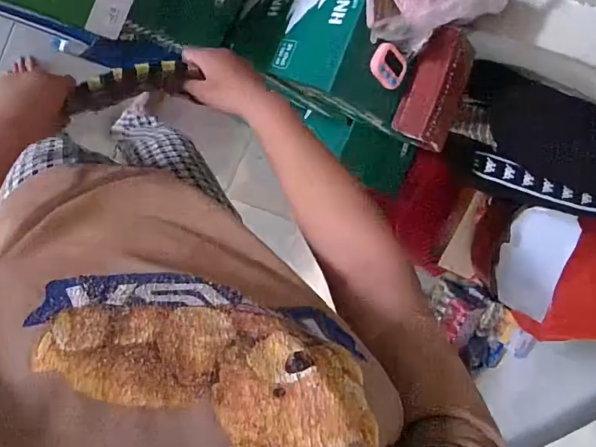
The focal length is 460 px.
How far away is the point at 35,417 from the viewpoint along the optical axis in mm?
147

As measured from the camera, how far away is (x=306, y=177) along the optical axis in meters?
0.446

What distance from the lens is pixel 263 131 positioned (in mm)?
482

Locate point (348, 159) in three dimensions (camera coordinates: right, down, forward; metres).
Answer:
(0.114, -0.135, 0.986)

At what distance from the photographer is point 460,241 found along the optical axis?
101.1 cm

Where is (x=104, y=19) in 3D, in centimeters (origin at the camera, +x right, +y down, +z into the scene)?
(-24.4, -28.3, 54.1)

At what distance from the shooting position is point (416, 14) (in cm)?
62.7

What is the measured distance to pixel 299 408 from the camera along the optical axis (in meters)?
0.188

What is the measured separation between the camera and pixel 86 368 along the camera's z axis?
173 millimetres

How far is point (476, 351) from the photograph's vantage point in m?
2.504

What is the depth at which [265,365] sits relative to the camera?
0.203 meters
